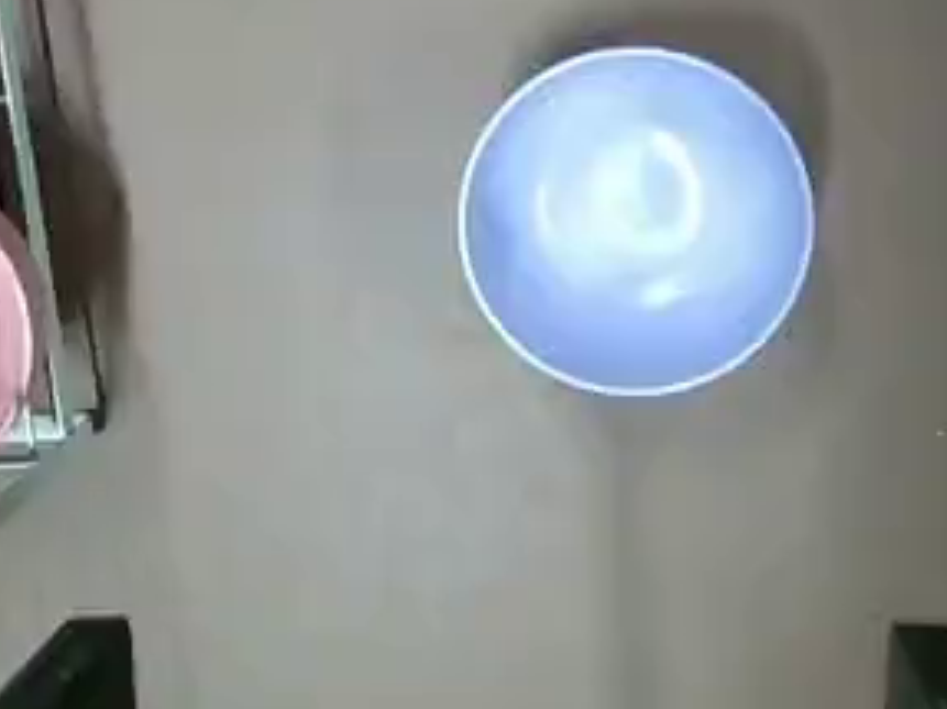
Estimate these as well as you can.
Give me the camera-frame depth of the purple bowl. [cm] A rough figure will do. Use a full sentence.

The purple bowl lies at roughly 53 centimeters from the camera.

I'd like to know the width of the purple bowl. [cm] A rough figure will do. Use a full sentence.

The physical width of the purple bowl comes out to 14 centimeters.

